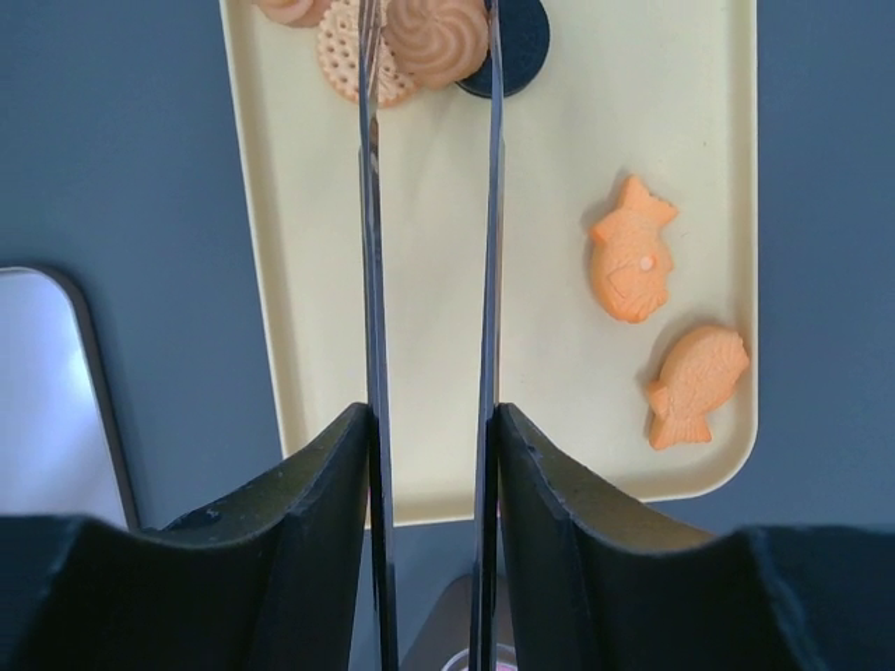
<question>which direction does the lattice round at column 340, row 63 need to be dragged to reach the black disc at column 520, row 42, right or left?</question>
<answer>right</answer>
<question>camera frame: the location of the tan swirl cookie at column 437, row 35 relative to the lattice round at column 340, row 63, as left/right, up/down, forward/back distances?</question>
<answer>right 4.0cm; up 0.6cm; back 1.1cm</answer>
